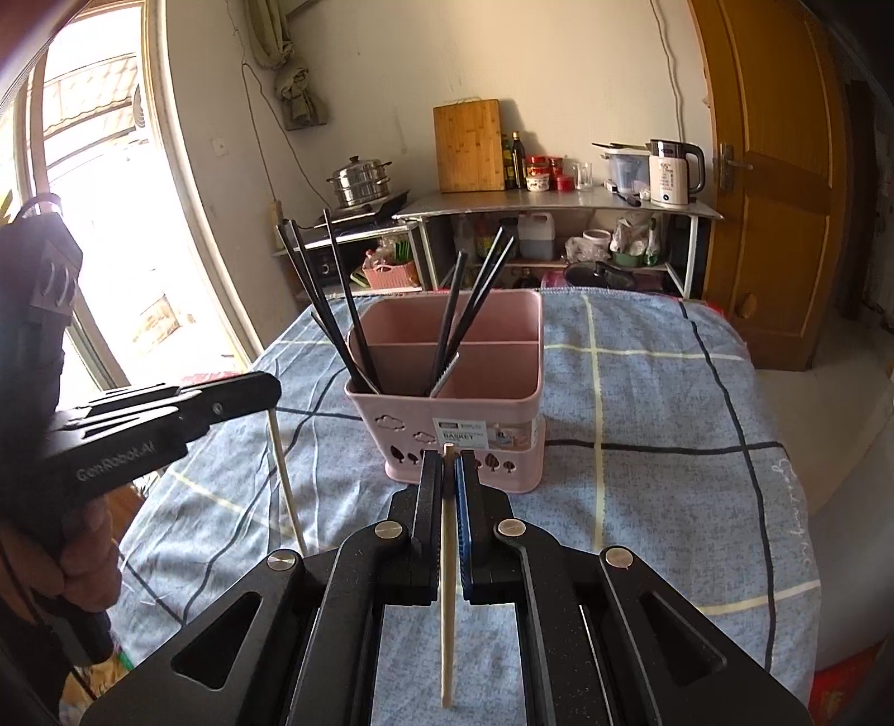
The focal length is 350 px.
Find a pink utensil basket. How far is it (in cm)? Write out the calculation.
Pixel: (447, 425)
Edges: (347, 395), (541, 390)
Size in the image = √((541 − 347)² + (395 − 390)²) = 194 px
Physical size ≈ 14.7 cm
Distance = focal length × physical size / size in the image = 350 × 14.7 / 194 = 26.5 cm
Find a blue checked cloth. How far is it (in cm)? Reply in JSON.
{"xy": [643, 391], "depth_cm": 33.3}
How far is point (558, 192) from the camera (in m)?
1.183
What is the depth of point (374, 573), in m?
0.063
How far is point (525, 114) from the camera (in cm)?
115.2
